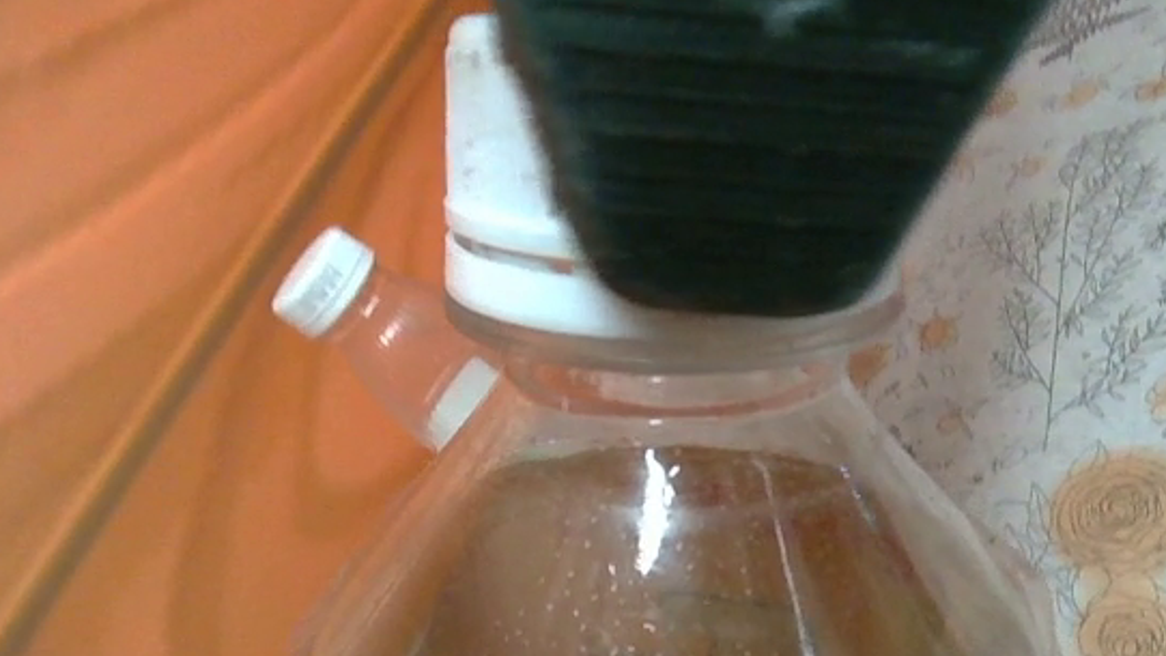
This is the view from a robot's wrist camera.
Operator: Must the white bottle go left or right to be in the horizontal centre of the picture?
Robot: right
Operator: Keeping the camera still, which direction would the white cap at pixel (328, 276) have to move to be centred left-to-right in the image? Answer left or right.
Robot: right
Operator: Does the white cap at pixel (328, 276) span less than 10 millimetres in width? Return a boolean.
Robot: false
